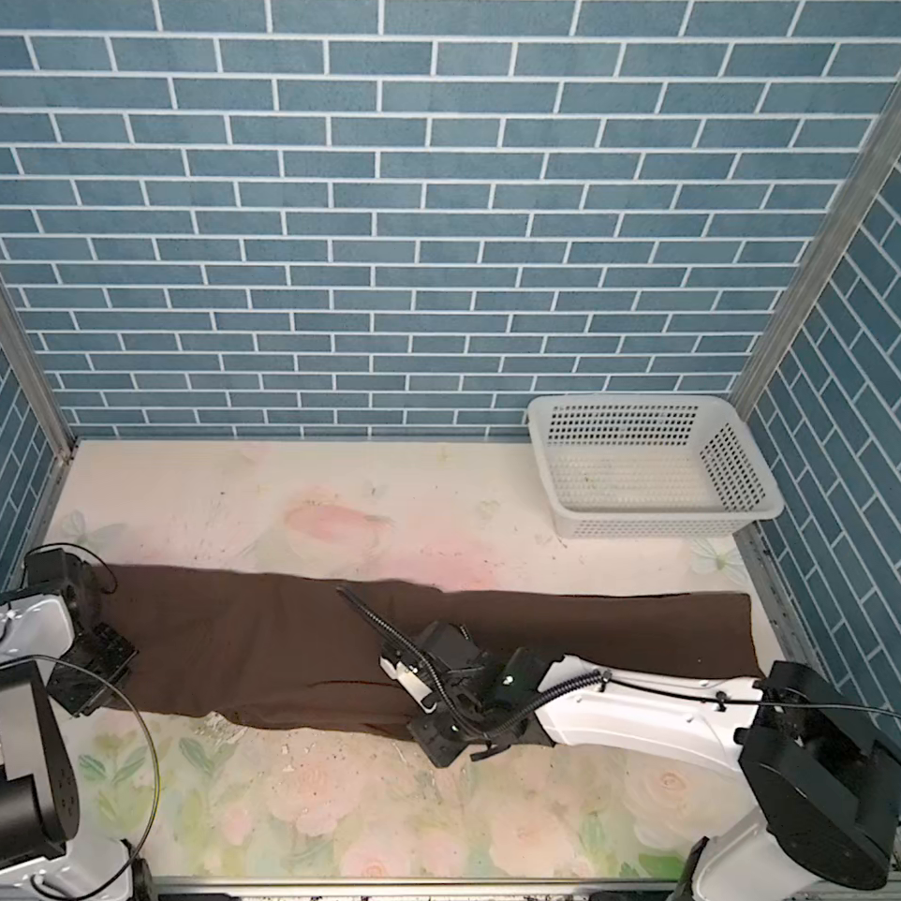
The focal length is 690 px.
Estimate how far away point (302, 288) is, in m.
1.034
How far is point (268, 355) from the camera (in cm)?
113.0
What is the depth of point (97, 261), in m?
0.998
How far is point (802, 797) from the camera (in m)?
0.441
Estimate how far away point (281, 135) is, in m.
0.865
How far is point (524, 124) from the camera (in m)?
0.854
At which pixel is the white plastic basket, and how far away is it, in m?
(644, 465), 1.202 m
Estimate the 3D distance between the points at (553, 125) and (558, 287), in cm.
23.9
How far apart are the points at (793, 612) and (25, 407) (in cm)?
128.6
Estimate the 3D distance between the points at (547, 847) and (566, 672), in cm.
33.5
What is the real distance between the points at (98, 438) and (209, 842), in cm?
72.9
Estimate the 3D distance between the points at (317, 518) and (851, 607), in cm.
77.7
